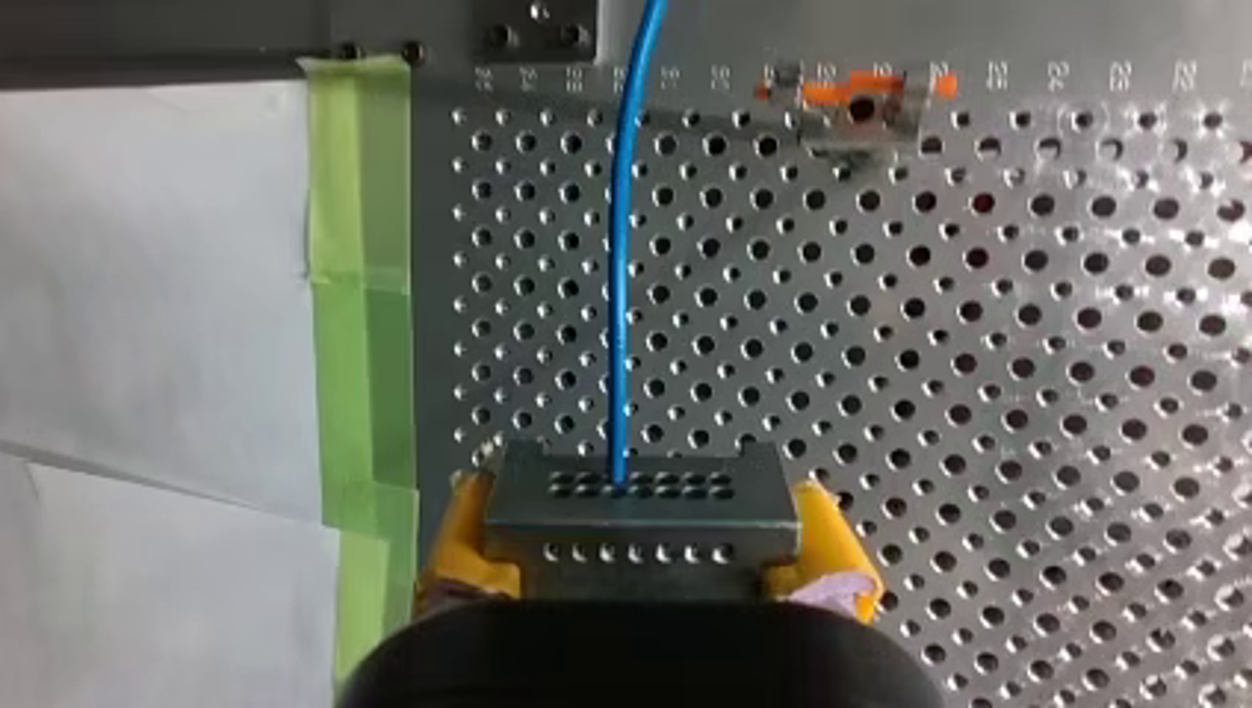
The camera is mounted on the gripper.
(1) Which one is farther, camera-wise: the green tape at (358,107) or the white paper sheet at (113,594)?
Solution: white paper sheet
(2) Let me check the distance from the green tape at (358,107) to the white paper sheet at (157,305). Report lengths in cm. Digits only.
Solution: 15
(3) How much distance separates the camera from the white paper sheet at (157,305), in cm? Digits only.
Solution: 44
